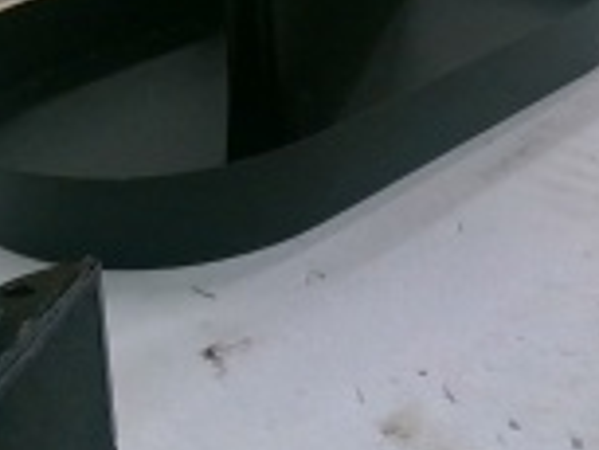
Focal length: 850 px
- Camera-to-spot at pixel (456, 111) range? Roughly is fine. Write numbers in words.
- Two hundred eighty millimetres
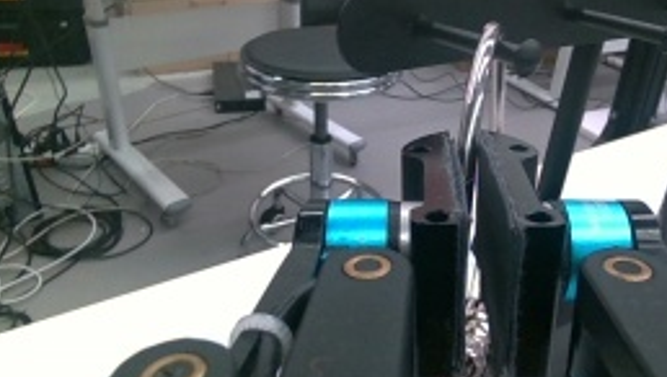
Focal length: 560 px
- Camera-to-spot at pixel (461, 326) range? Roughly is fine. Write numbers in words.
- Eighty-five millimetres
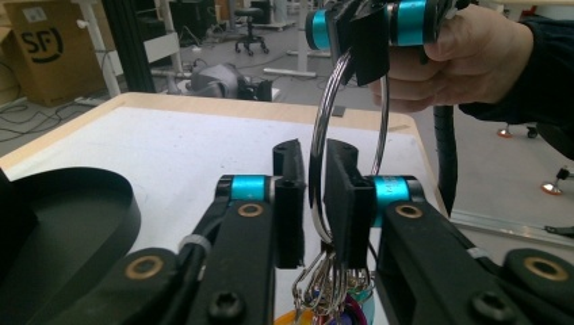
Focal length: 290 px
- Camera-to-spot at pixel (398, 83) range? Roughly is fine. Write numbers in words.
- One hundred ninety-five millimetres
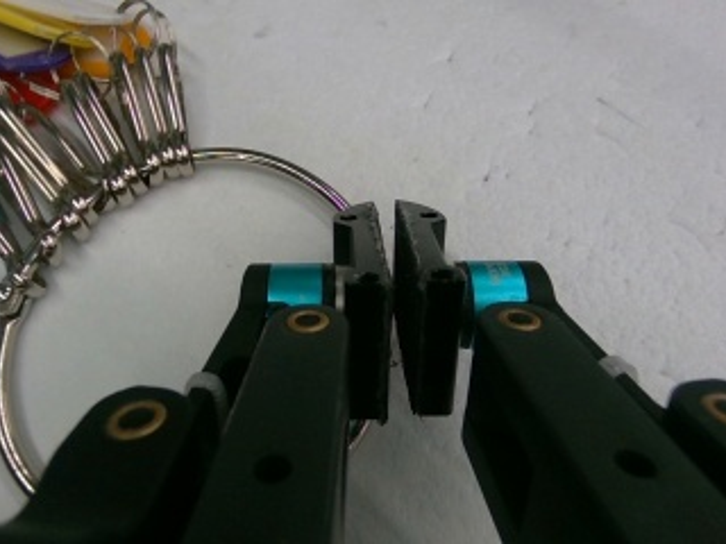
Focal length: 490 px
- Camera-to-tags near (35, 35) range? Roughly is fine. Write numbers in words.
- One hundred twenty-four millimetres
